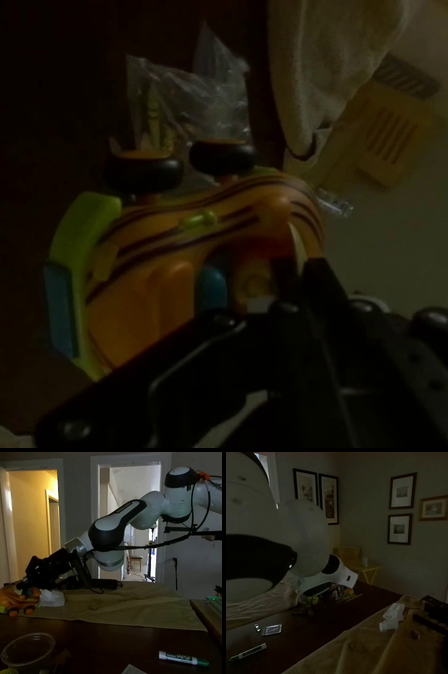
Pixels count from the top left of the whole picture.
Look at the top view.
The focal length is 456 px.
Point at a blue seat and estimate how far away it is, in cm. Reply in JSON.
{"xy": [211, 288], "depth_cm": 15.0}
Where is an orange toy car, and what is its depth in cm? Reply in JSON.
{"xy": [166, 262], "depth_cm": 14.5}
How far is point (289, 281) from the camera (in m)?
0.15
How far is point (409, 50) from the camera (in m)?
1.43
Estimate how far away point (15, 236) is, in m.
0.29
